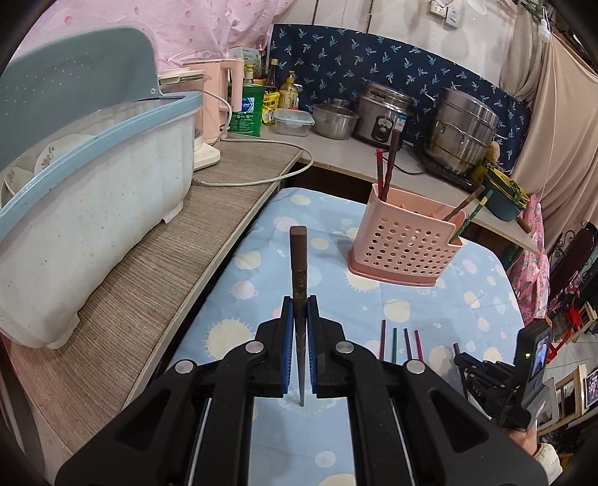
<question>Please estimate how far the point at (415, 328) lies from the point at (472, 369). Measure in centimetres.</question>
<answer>12.2 centimetres</answer>
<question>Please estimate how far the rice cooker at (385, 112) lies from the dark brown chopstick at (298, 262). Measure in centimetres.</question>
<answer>87.3 centimetres</answer>
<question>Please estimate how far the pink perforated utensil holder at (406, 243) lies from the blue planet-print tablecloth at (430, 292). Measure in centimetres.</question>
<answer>13.2 centimetres</answer>
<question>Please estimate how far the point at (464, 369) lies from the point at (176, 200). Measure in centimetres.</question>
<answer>48.9 centimetres</answer>
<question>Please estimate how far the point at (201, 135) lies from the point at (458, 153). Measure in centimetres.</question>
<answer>84.4 centimetres</answer>
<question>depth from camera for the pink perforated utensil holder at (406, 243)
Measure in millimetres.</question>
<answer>327 millimetres</answer>
